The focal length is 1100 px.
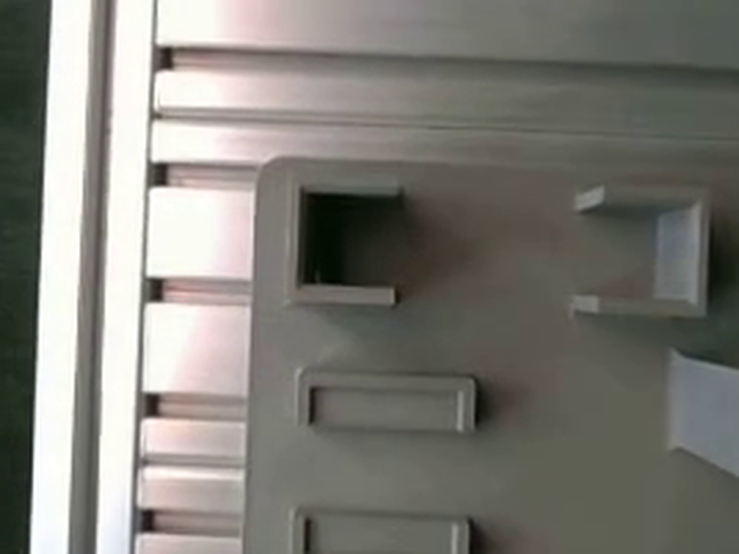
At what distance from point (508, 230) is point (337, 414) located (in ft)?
0.276

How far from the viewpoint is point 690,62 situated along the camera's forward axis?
1.236 ft

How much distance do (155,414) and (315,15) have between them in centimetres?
15.0

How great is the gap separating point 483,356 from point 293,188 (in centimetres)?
9.0

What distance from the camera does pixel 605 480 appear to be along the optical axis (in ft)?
1.214

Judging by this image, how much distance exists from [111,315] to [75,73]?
0.085 m

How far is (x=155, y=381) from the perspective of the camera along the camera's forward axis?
1.237ft

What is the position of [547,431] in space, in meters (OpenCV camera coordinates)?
(0.060, 0.052, 0.370)

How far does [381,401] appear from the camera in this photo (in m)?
0.361

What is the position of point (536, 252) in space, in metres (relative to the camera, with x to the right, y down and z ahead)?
(0.056, -0.008, 0.369)

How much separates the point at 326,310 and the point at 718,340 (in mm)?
132

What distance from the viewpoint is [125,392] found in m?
0.376

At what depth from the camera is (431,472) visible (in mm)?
369

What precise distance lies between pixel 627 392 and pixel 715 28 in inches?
5.05

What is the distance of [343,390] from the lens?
36.1 centimetres

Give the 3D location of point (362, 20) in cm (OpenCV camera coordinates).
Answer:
(-0.3, -8.8, 37.7)

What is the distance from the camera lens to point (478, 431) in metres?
0.370

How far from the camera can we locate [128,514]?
376mm
